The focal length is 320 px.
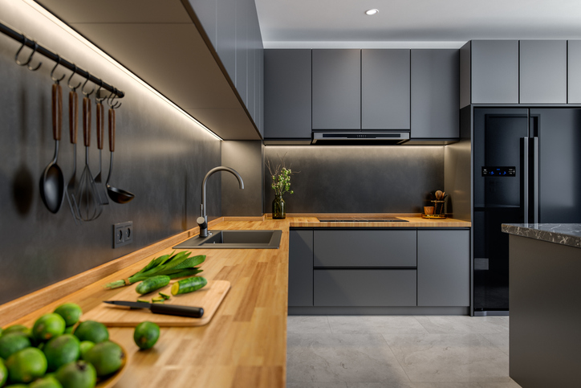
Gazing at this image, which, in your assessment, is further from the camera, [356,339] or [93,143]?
[356,339]

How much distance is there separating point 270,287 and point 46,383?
72cm

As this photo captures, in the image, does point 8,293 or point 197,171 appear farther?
point 197,171

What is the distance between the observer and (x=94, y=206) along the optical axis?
1120mm

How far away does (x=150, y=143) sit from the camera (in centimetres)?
162

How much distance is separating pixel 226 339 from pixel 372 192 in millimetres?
3002

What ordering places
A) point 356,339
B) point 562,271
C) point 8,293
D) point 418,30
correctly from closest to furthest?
1. point 8,293
2. point 562,271
3. point 356,339
4. point 418,30

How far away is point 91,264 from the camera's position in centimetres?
112

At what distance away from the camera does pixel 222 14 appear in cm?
122

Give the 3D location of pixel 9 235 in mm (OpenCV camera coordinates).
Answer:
(-703, 104, 792)

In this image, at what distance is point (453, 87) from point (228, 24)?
8.35 ft

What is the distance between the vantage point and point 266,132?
3094 millimetres

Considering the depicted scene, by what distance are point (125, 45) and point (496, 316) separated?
11.2ft

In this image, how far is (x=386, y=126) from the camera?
309cm

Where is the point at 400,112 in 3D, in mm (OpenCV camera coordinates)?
(1074, -789, 3082)

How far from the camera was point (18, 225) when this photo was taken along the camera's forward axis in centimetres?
82

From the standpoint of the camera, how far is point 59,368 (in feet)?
1.42

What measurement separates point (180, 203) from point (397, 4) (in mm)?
2388

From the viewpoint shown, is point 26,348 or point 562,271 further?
point 562,271

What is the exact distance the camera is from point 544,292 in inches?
62.6

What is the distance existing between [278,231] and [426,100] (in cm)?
202

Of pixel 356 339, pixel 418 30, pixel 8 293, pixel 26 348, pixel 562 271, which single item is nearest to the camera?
pixel 26 348

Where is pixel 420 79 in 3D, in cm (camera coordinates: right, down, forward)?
(126, -111, 307)
